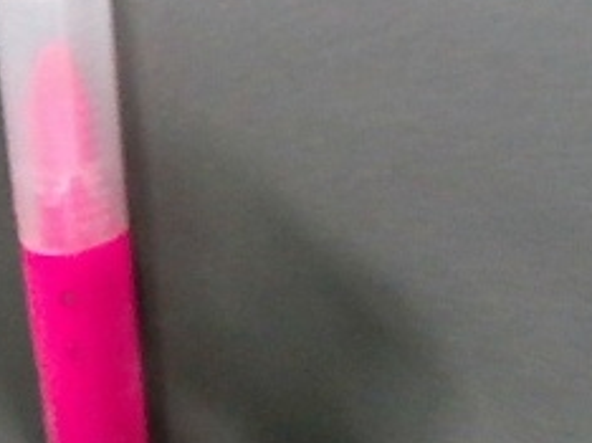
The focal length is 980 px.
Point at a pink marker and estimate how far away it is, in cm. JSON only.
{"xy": [87, 413], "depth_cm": 14.1}
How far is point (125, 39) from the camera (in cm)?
13.0
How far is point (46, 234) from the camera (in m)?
0.13
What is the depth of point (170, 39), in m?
0.13
